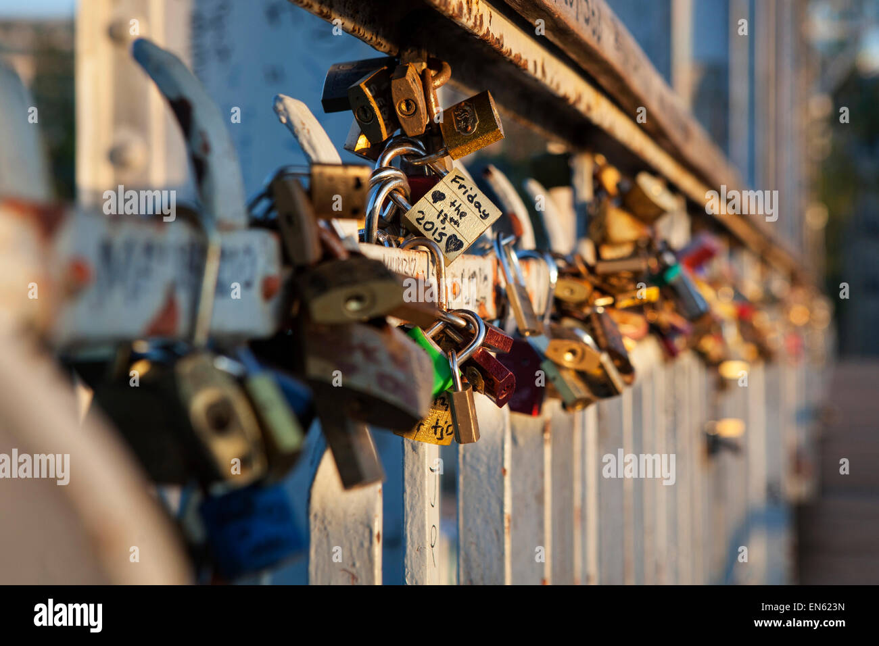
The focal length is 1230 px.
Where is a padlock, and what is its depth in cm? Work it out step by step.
Pixel: (220, 420)
Opposite edges: (190, 353), (249, 482)
Apparent size = √((249 − 190)² + (482 − 353)²) = 142 px
Physical size ≈ 4.6 cm
Distance from the camera = focal length × physical size ÷ apparent size = 1230 × 4.6 ÷ 142 = 39.8 cm
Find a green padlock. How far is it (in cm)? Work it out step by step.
Pixel: (435, 359)
Opposite edges: (416, 325), (448, 388)
Apparent size = √((448 − 416)² + (388 − 325)²) = 71 px
Physical size ≈ 3.5 cm
Distance from the camera = focal length × physical size ÷ apparent size = 1230 × 3.5 ÷ 71 = 60.6 cm
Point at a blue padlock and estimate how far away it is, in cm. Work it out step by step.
Pixel: (251, 530)
Opposite edges: (207, 535), (295, 524)
Apparent size = √((295 − 207)² + (535 − 524)²) = 89 px
Physical size ≈ 3.0 cm
Distance from the camera = focal length × physical size ÷ apparent size = 1230 × 3.0 ÷ 89 = 41.5 cm
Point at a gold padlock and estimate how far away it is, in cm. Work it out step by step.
Pixel: (374, 105)
Opposite edges: (370, 72), (378, 142)
Apparent size = √((378 − 370)² + (142 − 72)²) = 70 px
Physical size ≈ 3.6 cm
Distance from the camera = focal length × physical size ÷ apparent size = 1230 × 3.6 ÷ 70 = 63.3 cm
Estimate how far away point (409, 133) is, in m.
0.64
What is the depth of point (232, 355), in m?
0.43
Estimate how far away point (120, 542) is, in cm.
36.1
